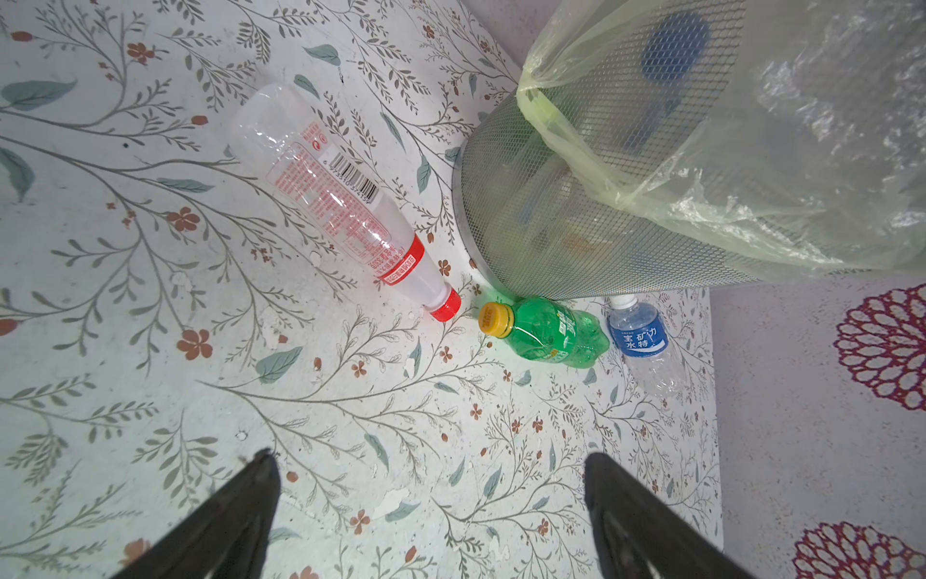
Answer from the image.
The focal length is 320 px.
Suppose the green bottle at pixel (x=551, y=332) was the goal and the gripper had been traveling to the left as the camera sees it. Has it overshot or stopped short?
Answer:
overshot
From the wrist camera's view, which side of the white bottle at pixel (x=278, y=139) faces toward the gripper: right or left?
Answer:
right
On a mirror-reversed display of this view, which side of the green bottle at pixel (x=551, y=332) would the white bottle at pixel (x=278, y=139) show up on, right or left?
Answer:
right
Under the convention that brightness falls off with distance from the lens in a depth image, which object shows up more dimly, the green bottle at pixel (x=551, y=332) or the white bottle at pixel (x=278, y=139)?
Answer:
the green bottle
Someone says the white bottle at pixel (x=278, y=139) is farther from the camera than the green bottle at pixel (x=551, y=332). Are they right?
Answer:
no
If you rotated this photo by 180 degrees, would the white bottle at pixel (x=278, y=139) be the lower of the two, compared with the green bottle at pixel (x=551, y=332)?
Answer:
yes
